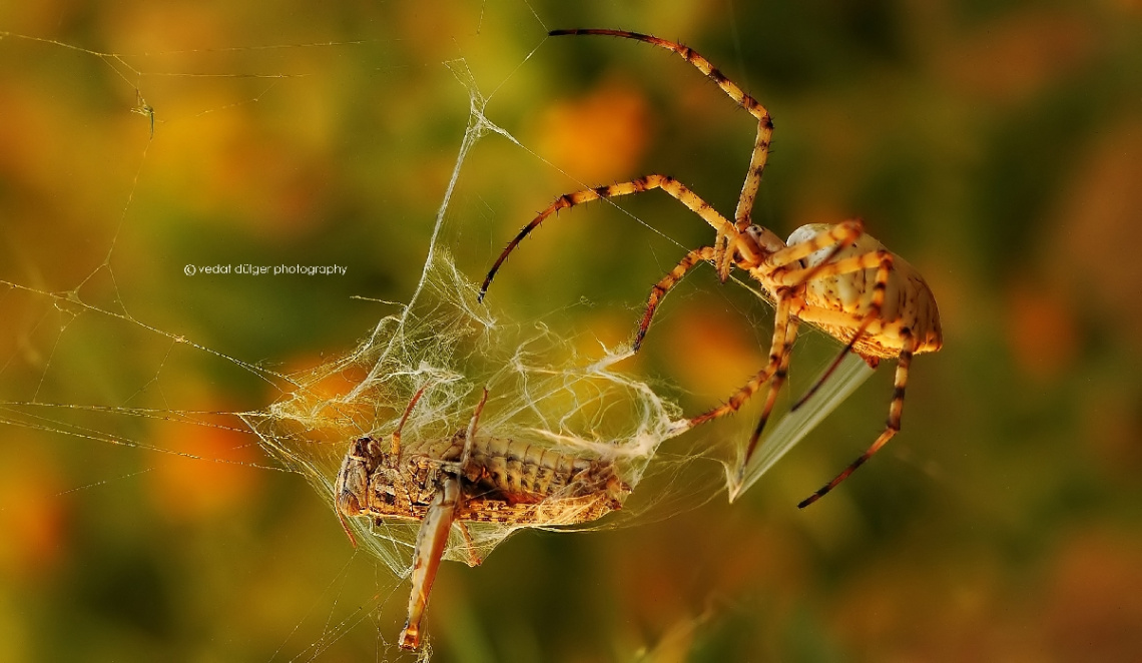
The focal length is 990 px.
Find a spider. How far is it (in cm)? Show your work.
Pixel: (785, 275)
Opposite edges: (553, 35), (906, 375)
Apparent size = √((906 − 553)² + (375 − 35)²) = 490 px
Actual size ≈ 4.6 cm
Depth = focal length × actual size / apparent size = 990 × 4.6 / 490 = 9.3 cm
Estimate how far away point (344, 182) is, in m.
0.108
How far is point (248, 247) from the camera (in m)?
0.107
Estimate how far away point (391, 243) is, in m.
0.108
